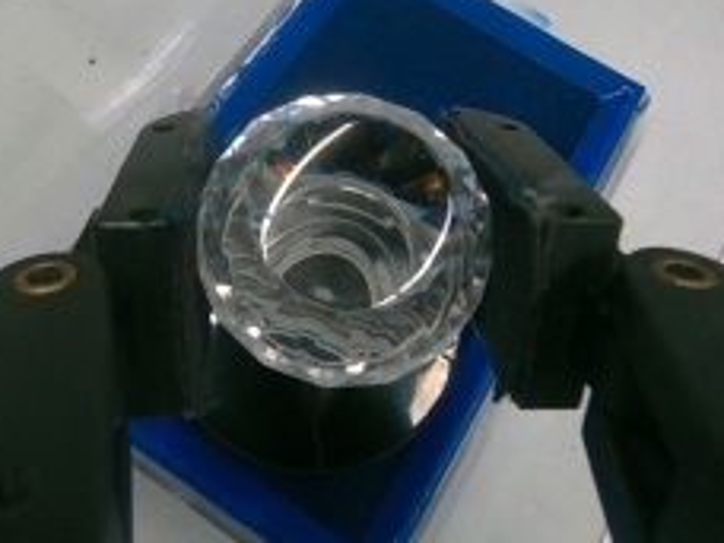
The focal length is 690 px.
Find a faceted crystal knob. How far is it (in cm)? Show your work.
Location: (344, 236)
Opposite edges: (344, 96), (344, 385)
Apparent size = 385 - 96 = 289 px
True size ~ 4.0 cm
Distance = focal length * true size / apparent size = 690 * 4.0 / 289 = 9.6 cm
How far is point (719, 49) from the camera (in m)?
0.194
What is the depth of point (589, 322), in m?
0.083
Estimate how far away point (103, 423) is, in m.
0.058
